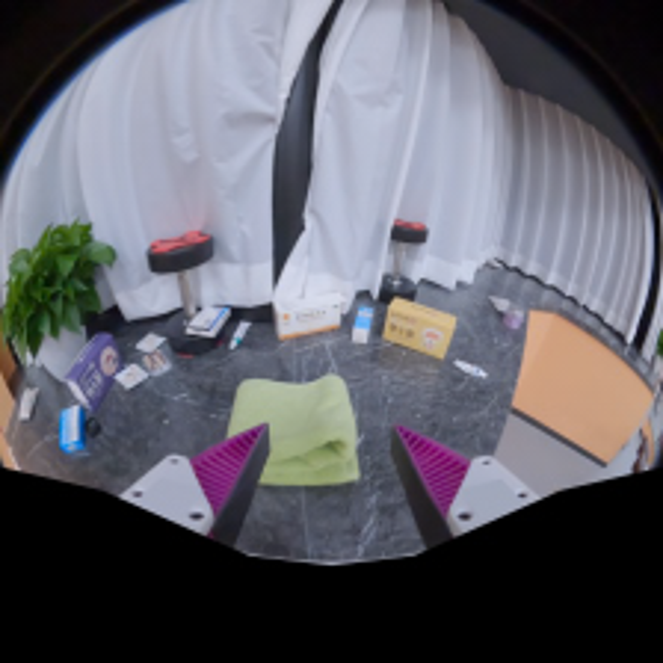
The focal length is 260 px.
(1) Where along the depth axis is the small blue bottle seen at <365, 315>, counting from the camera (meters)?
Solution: Estimated at 0.685 meters.
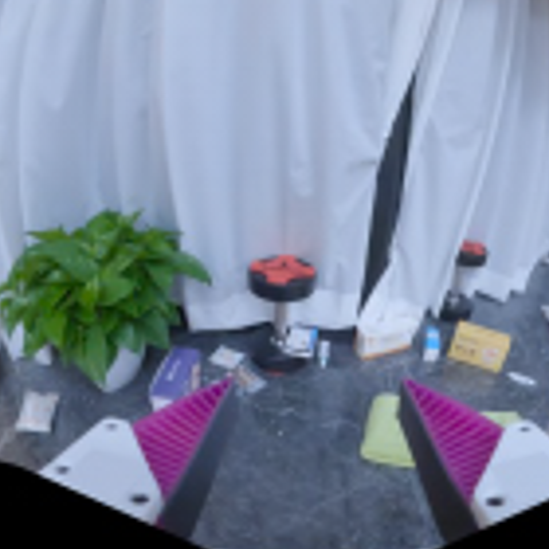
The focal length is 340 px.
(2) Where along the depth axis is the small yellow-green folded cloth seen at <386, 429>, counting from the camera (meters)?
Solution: Estimated at 0.649 meters.
